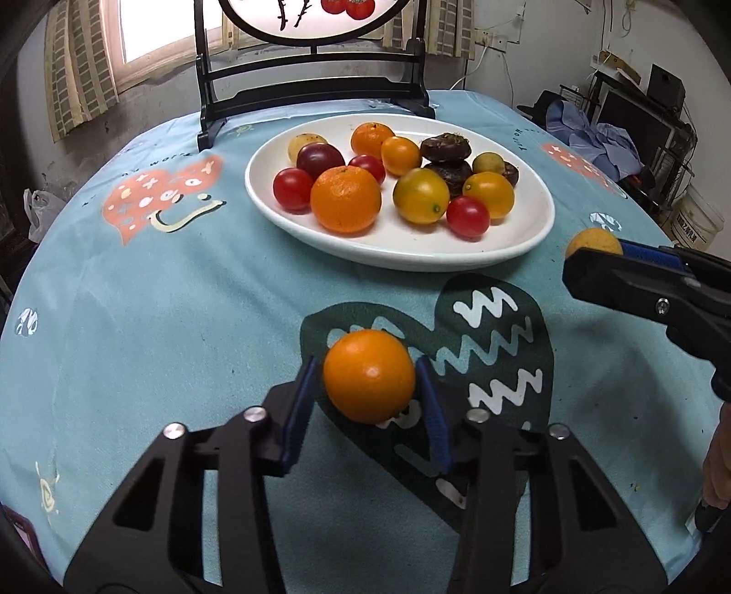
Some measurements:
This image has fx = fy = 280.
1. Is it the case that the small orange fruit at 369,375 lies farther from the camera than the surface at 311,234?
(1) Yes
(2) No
(2)
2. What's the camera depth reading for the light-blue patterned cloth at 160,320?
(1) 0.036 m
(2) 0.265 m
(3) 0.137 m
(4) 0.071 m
(3)
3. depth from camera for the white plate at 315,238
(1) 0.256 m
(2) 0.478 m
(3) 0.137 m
(3)
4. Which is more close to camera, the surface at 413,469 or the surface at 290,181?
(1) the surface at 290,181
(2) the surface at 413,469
(2)
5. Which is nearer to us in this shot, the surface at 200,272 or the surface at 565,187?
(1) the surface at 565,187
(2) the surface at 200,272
(2)
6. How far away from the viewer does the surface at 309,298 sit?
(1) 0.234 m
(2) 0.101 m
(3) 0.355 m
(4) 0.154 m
(4)
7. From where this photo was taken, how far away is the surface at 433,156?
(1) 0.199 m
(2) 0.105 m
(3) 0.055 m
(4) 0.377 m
(1)
